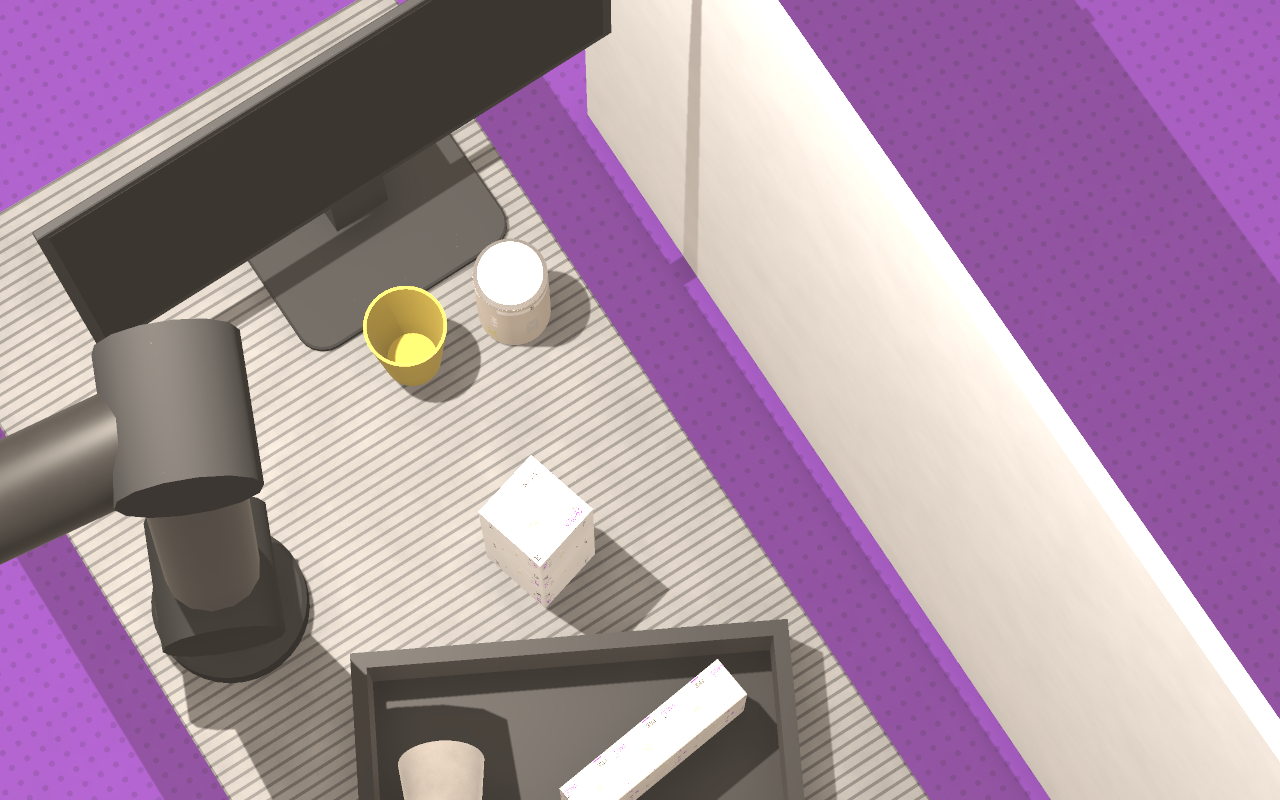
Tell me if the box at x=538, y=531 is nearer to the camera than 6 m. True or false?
True.
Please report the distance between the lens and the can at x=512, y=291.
About 2.90 m.
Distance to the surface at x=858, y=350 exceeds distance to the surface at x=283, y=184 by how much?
About 0.44 m.
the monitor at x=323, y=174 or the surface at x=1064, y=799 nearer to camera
The monitor at x=323, y=174.
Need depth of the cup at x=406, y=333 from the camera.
About 3.01 m.
